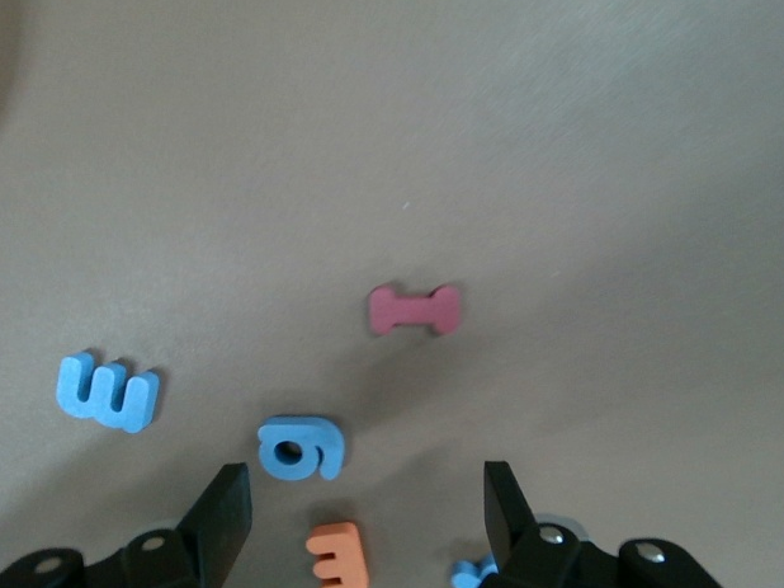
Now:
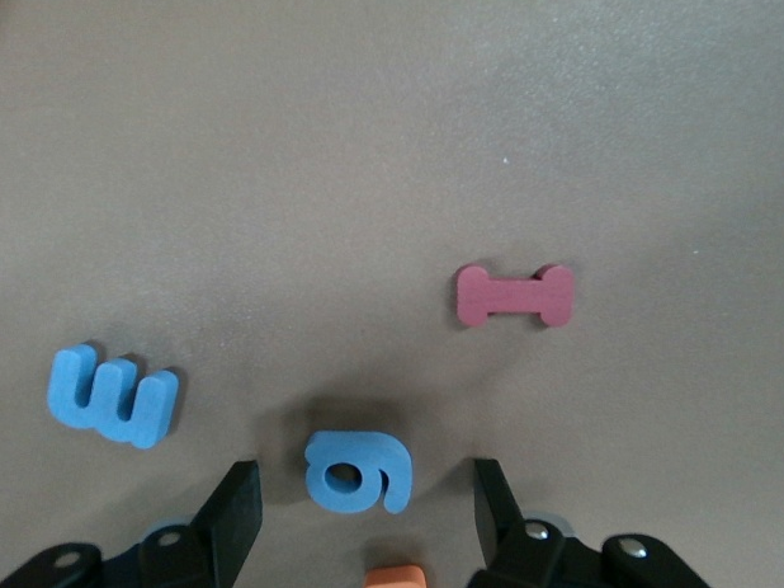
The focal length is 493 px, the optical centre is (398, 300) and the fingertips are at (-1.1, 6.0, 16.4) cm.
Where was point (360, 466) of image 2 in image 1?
[301, 444]
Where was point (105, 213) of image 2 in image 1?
[98, 250]
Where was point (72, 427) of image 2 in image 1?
[76, 417]
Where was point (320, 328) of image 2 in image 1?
[268, 336]
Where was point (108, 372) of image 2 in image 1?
[103, 374]
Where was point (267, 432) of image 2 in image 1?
[230, 418]
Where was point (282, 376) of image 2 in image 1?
[240, 374]
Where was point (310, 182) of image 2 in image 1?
[256, 224]
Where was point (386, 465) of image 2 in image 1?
[321, 442]
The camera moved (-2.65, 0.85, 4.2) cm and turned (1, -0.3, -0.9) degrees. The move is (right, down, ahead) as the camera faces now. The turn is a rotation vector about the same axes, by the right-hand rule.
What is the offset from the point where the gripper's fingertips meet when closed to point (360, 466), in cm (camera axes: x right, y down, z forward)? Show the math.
Same point in image 1: (301, 444)
Lens distortion: small
Without the rotation = (301, 444) rotated by (-1, 0.3, 0.9) degrees = (301, 452)
Parallax in x = 301 - 360 = -59 px
Pixels from centre = 301 - 398 = -97 px
Depth = (focal length × move right - pixels from centre × move ahead) / parallax = (493 × (-2.65) - (-97) × 4.2) / (-59) = (-1306.45 - (-407.4)) / (-59) = -899.05 / (-59) = 15.2 cm
Right of the camera = (x - centre x) × depth / focal length = (360 - 398) × 15.2 / 493 = -1.2 cm
Down from the camera = (y - centre y) × depth / focal length = (466 - 300) × 15.2 / 493 = 5.1 cm
From the fingertips = (right, down, depth) - fingertips = (-1.2, 5.1, 15.2) - (-1.1, 6.0, 16.4) = (-0.1, -0.9, -1.2) cm
Would the fingertips close on that exact spot? yes
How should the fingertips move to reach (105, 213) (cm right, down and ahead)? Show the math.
Same point in image 1: (98, 250)
Lens distortion: small
Without the rotation = (98, 250) rotated by (-1, 0.3, 0.9) degrees = (103, 254)
Parallax in y = 254 - 213 = 41 px
Pixels from centre = 254 - 300 = -46 px
Depth = (focal length × move down - pixels from centre × move ahead) / parallax = (493 × 0.85 - (-46) × 4.2) / 41 = (419.05 - (-193.2)) / 41 = 612.25 / 41 = 14.9 cm
Right of the camera = (x - centre x) × depth / focal length = (105 - 398) × 14.9 / 493 = -8.9 cm
Down from the camera = (y - centre y) × depth / focal length = (213 - 300) × 14.9 / 493 = -2.6 cm
From the fingertips = (right, down, depth) - fingertips = (-8.9, -2.6, 14.9) - (-1.1, 6.0, 16.4) = (-7.8, -8.6, -1.5) cm
Would the fingertips close on that exact spot? no
